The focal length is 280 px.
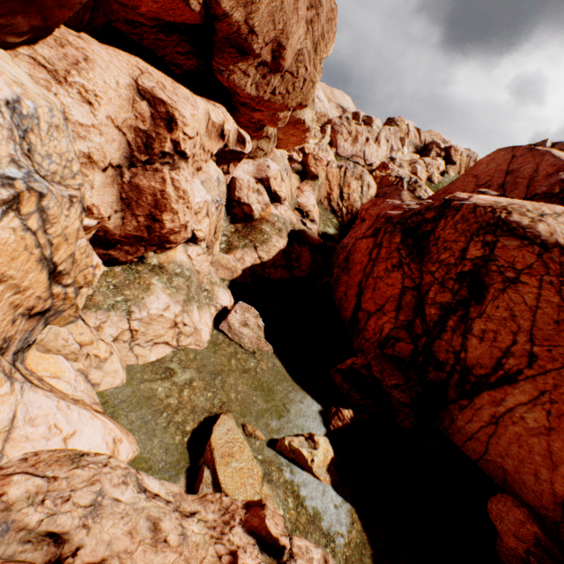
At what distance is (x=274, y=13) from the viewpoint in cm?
1401

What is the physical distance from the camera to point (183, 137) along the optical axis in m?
11.8

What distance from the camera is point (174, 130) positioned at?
37.2ft

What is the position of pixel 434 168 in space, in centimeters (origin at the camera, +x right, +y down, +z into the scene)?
(3484, -2595, 6462)

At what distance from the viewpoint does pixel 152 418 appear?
11.1 metres

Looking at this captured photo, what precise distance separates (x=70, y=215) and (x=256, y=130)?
21694 mm

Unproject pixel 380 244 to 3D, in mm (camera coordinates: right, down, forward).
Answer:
(6903, -2631, 19812)

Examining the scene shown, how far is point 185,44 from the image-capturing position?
14141mm

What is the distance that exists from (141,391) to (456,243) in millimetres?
17285

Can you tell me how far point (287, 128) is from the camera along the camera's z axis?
29531mm

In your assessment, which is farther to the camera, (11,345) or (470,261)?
(470,261)

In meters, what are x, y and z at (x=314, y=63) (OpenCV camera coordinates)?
(2.16, -14.65, 18.94)

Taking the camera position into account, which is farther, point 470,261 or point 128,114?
point 470,261

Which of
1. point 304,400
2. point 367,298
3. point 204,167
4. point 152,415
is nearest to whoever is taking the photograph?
point 152,415

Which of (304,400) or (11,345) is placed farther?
(304,400)

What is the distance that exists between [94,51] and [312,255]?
73.6 feet

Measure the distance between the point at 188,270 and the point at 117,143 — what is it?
6.69 meters

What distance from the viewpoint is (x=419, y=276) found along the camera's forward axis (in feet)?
53.8

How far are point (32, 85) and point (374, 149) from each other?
5784 cm

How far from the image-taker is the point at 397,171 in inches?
1886

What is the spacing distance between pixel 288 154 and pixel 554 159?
32329 mm

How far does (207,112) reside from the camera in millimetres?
14117

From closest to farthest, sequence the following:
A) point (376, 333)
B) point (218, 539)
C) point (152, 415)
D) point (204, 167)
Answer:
1. point (218, 539)
2. point (152, 415)
3. point (204, 167)
4. point (376, 333)
